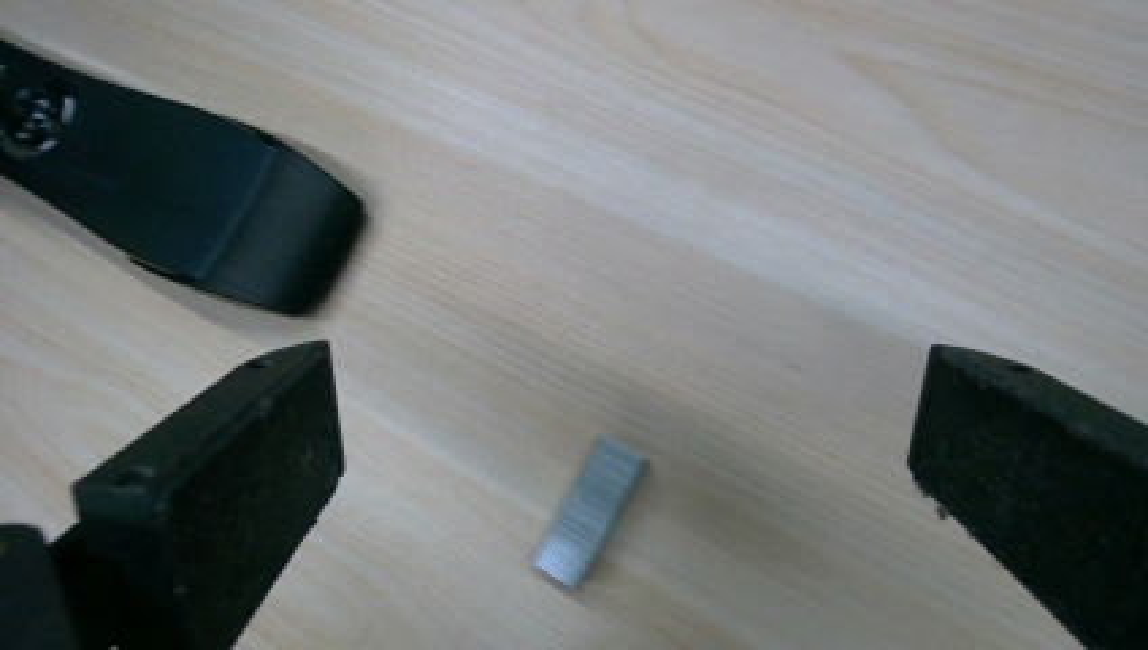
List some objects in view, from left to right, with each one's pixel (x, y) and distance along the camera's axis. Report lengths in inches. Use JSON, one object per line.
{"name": "black stapler", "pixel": [193, 196], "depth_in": 6.6}
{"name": "silver staple strip", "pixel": [591, 510], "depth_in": 5.3}

